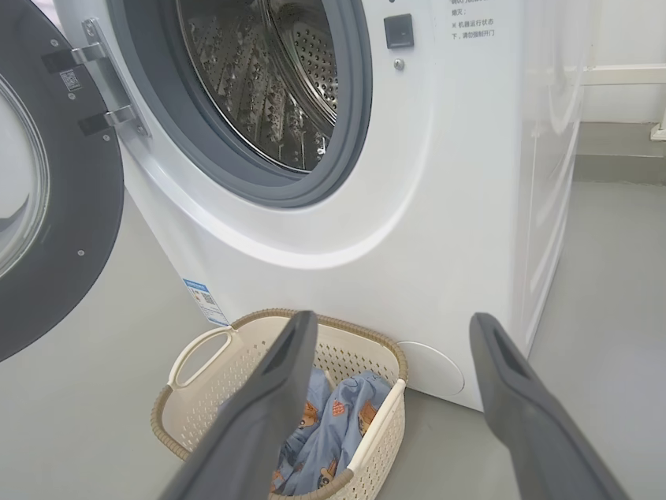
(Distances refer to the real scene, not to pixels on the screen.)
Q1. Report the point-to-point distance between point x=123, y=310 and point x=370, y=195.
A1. approx. 81.6cm

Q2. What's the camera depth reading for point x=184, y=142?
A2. approx. 53.6cm

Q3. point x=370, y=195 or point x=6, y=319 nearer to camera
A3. point x=370, y=195

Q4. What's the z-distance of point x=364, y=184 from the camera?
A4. approx. 41.2cm

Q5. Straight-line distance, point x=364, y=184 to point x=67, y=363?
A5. approx. 80.0cm

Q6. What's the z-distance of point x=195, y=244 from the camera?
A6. approx. 64.9cm

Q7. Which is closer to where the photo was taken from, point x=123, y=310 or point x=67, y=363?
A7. point x=67, y=363

